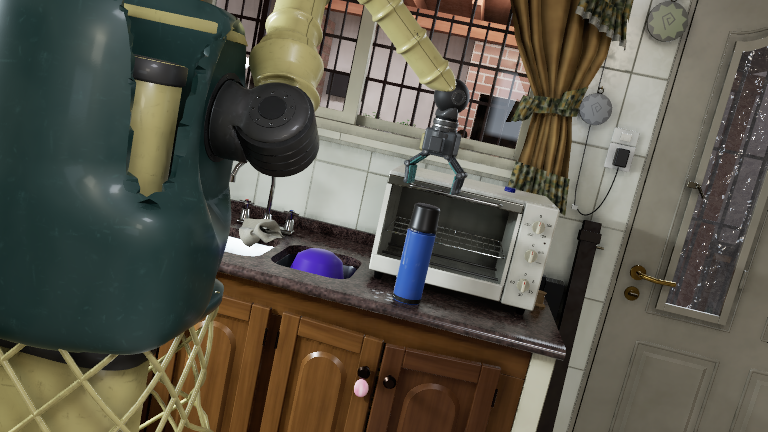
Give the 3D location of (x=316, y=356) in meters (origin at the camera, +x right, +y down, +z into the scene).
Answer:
(-0.179, 0.373, 1.642)

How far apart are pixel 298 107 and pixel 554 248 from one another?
1.370 m

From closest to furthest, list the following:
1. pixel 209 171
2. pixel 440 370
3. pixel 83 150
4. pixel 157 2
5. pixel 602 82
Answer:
pixel 83 150 → pixel 157 2 → pixel 209 171 → pixel 440 370 → pixel 602 82

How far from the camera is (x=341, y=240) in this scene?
2197 mm

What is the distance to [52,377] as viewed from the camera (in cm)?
87.5

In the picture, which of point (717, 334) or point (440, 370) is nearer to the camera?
point (440, 370)

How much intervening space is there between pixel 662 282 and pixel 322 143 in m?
1.239

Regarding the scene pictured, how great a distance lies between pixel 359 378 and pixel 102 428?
2.665ft

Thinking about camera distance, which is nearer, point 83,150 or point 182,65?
point 83,150

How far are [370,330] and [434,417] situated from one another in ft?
0.913

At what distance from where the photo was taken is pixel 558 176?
6.600 feet

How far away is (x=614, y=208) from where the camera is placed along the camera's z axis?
207.7 cm

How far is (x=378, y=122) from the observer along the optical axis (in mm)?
2196

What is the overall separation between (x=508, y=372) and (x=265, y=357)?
0.656 m

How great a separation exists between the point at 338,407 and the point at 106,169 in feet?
3.512

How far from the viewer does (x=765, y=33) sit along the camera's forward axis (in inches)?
76.15

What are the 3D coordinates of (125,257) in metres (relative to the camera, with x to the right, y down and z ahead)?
(-0.324, 0.052, 0.775)

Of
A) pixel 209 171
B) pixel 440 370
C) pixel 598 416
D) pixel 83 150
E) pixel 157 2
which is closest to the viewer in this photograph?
pixel 83 150

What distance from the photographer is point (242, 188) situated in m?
2.259

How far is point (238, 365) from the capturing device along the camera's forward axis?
5.575ft

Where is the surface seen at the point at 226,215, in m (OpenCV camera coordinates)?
(-0.283, -0.001, 1.109)

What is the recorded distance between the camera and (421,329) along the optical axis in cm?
162.2

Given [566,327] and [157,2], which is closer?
[157,2]
